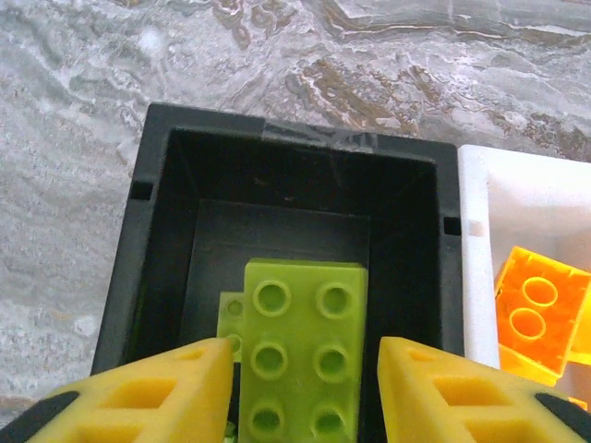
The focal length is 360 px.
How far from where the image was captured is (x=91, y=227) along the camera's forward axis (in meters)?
0.192

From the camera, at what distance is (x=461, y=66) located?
25.4cm

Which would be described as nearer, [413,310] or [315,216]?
[413,310]

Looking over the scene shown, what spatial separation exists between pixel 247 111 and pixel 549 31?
243 mm

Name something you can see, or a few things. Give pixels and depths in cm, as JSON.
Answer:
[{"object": "black bin", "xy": [138, 240], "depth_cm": 11.8}, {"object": "lime brick", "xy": [305, 305], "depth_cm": 9.6}]

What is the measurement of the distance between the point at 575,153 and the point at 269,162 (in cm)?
22.8

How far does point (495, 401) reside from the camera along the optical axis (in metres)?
0.064

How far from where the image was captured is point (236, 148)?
0.139 meters

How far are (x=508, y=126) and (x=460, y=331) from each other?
0.182 meters

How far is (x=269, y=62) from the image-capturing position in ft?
0.766

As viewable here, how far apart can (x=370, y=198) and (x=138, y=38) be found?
0.177m

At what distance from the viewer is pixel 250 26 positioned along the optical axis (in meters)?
0.239

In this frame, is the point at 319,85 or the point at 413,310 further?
the point at 319,85

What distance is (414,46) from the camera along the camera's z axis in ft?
0.830

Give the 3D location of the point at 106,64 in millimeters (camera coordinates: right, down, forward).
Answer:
(-117, -96, 217)

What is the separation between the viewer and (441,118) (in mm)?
241

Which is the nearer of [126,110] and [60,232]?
[60,232]

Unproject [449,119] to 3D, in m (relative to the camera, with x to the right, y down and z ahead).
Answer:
(0.100, -0.069, 0.241)
